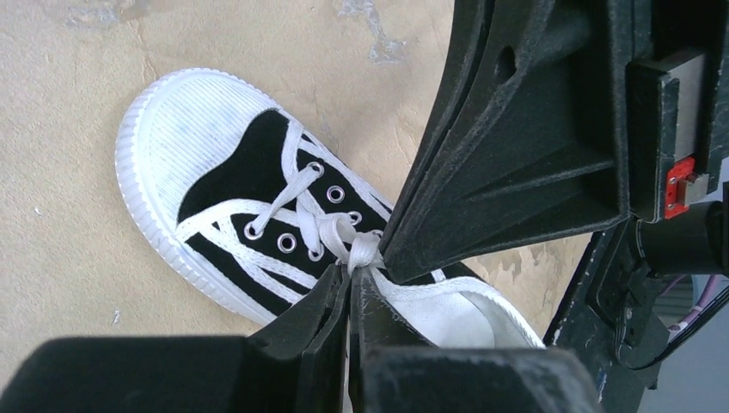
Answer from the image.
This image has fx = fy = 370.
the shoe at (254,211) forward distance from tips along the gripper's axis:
31 mm
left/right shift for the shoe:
Left: 45 mm
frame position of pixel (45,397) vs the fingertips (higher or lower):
Lower
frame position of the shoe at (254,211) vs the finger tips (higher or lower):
Higher
